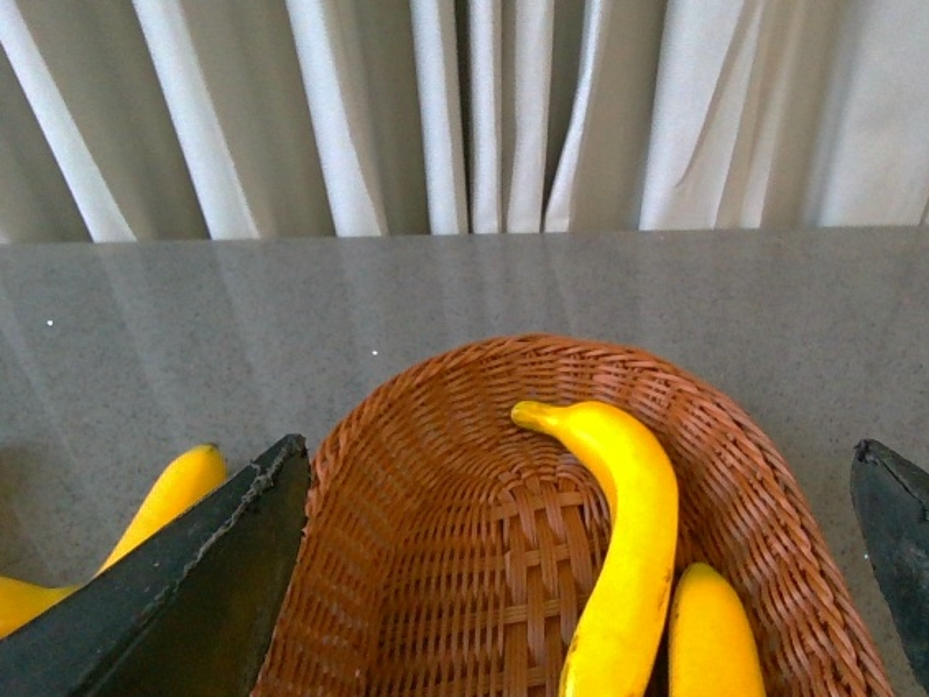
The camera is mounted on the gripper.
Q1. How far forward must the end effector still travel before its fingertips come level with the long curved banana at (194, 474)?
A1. 18.8 centimetres

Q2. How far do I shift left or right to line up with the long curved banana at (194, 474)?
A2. 19.1 centimetres left

